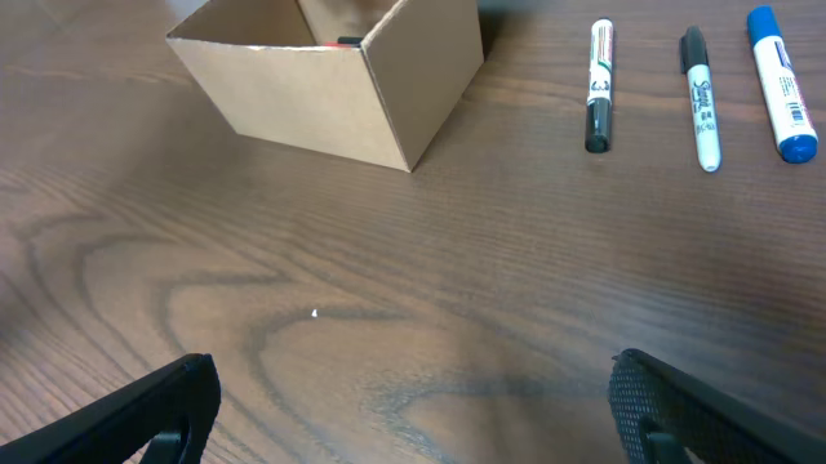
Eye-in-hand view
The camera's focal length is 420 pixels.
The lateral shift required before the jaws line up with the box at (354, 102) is 35 mm to the left.
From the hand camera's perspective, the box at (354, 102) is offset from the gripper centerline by 36 mm up.
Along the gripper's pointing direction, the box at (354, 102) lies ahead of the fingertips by 197 mm.
